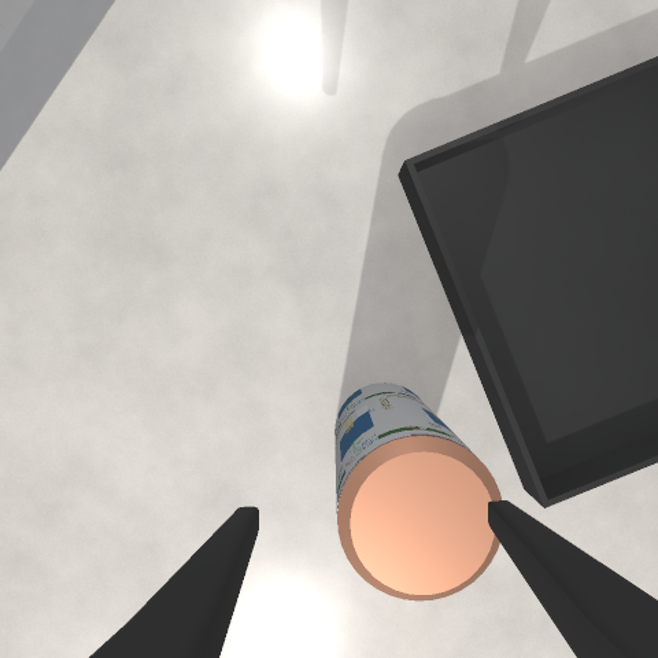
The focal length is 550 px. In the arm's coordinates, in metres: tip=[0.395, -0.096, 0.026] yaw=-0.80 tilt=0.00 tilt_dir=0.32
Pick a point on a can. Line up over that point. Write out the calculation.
Can: at (410, 496)
Going straight down, the gripper lands at: (369, 496)
Gap right in the picture ≈ 0.012 m
Gap up in the picture ≈ -0.001 m
Picture right, in the arm's axes = (cos(yaw), sin(yaw)) = (cos(-0.80), sin(-0.80)) = (0.697, -0.717)
Picture up, in the arm's axes = (-sin(yaw), cos(yaw)) = (0.717, 0.697)
Move = gap right × picture right + gap up × picture up = 0.012 × (0.697, -0.717) + (-0.001) × (0.717, 0.697) = (0.008, -0.009) m
New position = tip + move = (0.395, -0.096) + (0.008, -0.009) = (0.403, -0.105) m
Length of the move = √(0.008² + (-0.009)²) = 0.012 m
Lined up before moving (within 0.02 m)? 0.012 < 0.02, so yes
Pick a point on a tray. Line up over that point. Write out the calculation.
Tray: at (610, 267)
Going straight down, the gripper lands at: (369, 496)
Gap right in the picture ≈ 0.141 m
Gap up in the picture ≈ 0.076 m
Picture right, in the arm's axes = (cos(yaw), sin(yaw)) = (cos(-0.80), sin(-0.80)) = (0.697, -0.717)
Picture up, in the arm's axes = (-sin(yaw), cos(yaw)) = (0.717, 0.697)
Move = gap right × picture right + gap up × picture up = 0.141 × (0.697, -0.717) + 0.076 × (0.717, 0.697) = (0.153, -0.048) m
New position = tip + move = (0.395, -0.096) + (0.153, -0.048) = (0.548, -0.144) m
Length of the move = √(0.153² + (-0.048)²) = 0.160 m
Lined up before moving (within 0.02 m)? 0.160 ≥ 0.02, so no
